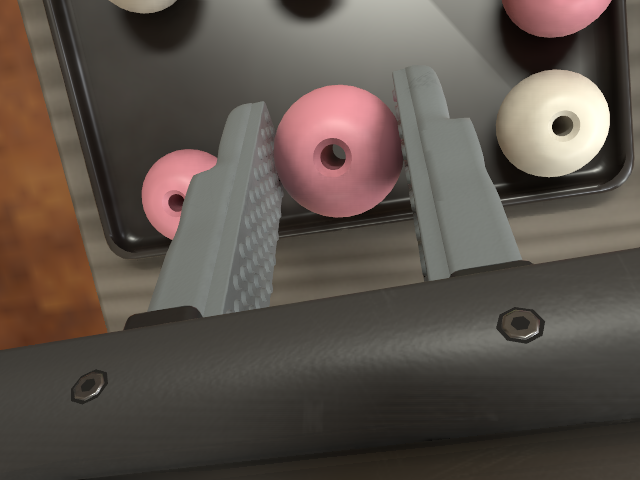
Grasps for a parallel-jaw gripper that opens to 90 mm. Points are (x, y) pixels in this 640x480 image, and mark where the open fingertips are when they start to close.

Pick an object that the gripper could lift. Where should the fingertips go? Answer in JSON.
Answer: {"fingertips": [[503, 194], [579, 36]]}

